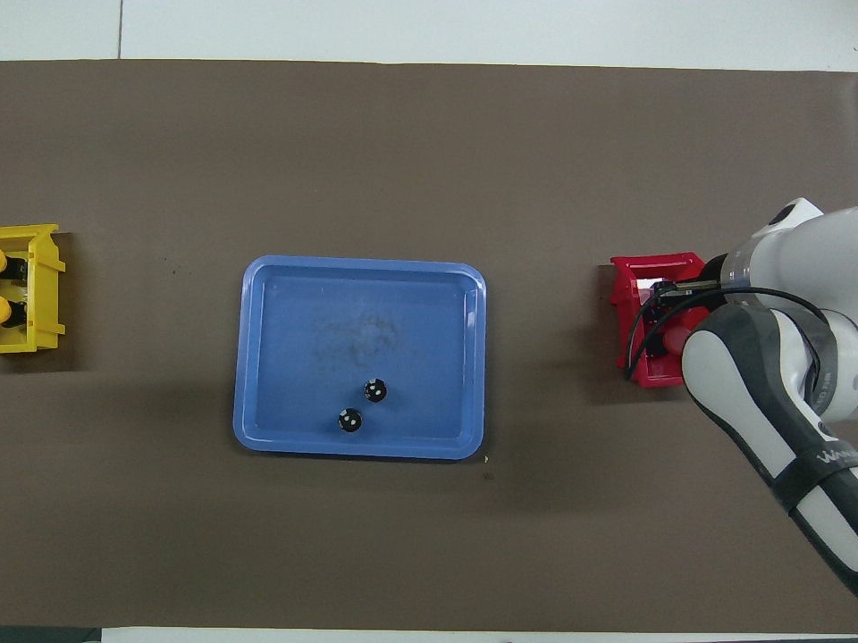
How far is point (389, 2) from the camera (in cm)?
91.6
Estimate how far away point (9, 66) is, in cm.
90.5
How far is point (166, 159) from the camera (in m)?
0.89
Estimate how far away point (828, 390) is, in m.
0.47
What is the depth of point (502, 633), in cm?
81.3
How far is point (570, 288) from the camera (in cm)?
86.4
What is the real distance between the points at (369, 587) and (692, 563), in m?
0.43
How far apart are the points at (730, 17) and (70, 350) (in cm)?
107.6
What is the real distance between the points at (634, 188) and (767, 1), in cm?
36.5
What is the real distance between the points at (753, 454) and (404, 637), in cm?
53.2
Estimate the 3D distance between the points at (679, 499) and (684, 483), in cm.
2.3
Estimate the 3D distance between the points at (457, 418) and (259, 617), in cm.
37.3
